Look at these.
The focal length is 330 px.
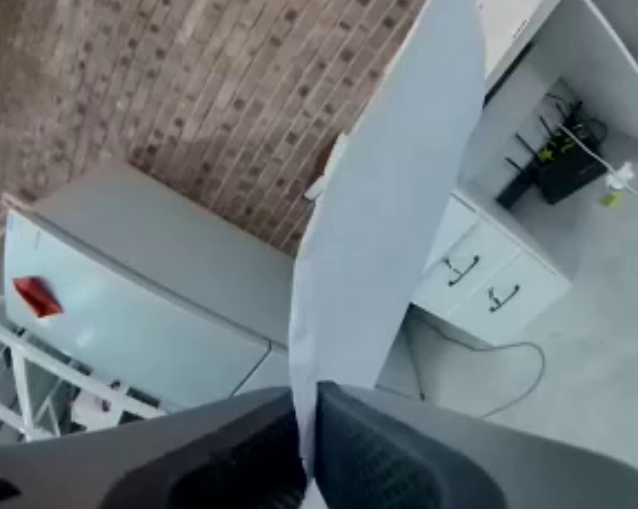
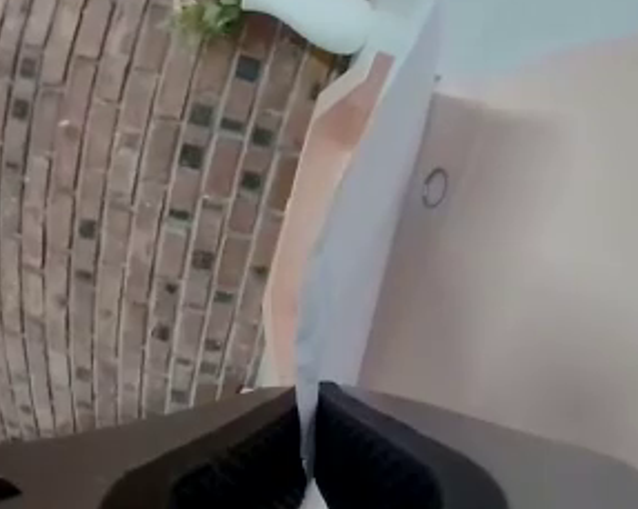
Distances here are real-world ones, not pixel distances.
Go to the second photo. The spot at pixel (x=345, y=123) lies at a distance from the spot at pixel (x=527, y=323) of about 14.5 inches.
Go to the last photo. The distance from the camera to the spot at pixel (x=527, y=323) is 5.8 inches.
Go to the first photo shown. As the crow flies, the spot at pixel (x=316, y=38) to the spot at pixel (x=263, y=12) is 8.6 inches.
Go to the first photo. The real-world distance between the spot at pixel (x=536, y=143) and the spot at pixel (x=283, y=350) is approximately 50.1 inches.
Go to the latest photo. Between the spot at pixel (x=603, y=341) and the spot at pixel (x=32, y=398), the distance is 44.8 inches.
